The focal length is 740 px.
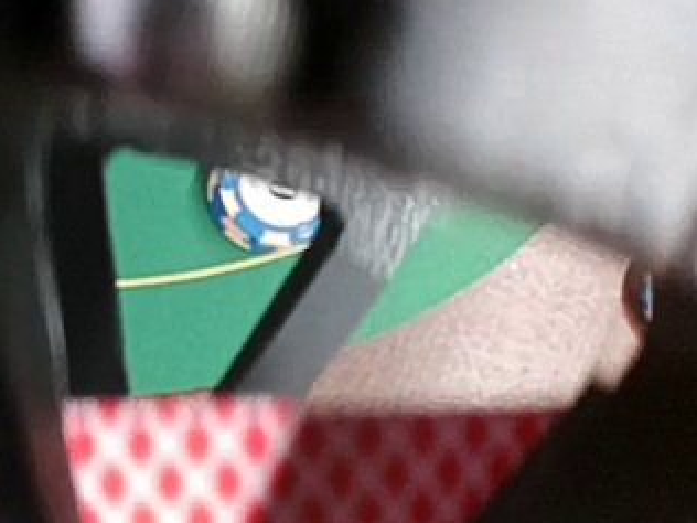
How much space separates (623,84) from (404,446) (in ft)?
0.087

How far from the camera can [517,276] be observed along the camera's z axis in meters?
0.261

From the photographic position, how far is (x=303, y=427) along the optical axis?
4.4 centimetres

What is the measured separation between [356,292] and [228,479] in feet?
0.257

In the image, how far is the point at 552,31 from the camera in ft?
0.092

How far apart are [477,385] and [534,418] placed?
21.2 cm

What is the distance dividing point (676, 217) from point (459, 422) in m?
0.021

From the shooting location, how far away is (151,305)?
22.9cm

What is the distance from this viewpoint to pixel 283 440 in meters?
0.044

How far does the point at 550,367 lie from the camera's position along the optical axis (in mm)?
260

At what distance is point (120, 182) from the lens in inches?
9.10

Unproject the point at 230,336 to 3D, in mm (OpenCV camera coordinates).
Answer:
(-38, 24, 234)

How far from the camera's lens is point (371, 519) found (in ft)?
0.147

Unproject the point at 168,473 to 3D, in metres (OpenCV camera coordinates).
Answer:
(-0.011, 0.013, 0.043)

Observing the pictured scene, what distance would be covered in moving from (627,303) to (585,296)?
0.019m

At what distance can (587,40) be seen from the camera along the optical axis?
0.092 ft

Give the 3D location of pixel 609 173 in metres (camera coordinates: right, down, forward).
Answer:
(0.010, -0.004, 0.028)
